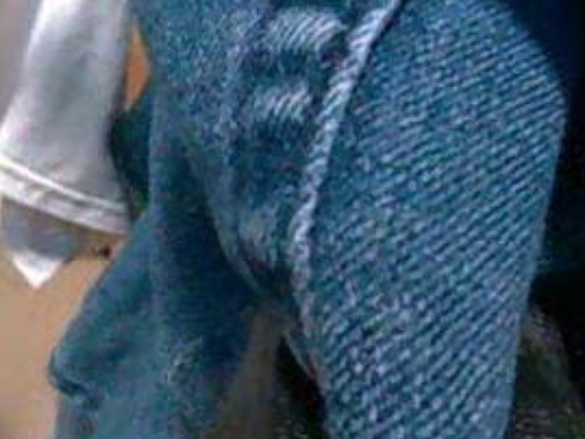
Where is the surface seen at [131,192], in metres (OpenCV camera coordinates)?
(-0.068, -0.011, 0.374)

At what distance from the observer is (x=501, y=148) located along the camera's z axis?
62mm

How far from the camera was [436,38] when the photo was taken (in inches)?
2.48

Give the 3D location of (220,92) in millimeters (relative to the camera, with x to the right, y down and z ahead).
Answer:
(-6, -10, 69)

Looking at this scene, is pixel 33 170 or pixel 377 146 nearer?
pixel 377 146

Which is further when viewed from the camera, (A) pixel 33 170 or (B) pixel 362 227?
(A) pixel 33 170

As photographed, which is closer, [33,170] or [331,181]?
[331,181]

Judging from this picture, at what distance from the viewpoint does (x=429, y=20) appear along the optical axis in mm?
64

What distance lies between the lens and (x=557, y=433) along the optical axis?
6.3 cm

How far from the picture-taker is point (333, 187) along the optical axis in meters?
0.059

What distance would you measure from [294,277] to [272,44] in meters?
0.018

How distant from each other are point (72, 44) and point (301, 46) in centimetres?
29.2

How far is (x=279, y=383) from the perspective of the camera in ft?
0.219

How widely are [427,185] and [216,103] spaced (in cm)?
2.0

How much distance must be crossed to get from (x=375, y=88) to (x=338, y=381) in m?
0.020

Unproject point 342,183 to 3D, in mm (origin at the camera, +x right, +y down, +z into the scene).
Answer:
(3, -2, 59)

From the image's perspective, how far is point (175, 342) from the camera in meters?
0.118

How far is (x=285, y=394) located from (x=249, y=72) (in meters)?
0.024

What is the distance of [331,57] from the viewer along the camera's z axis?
62 mm

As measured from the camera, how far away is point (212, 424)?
6.9 cm
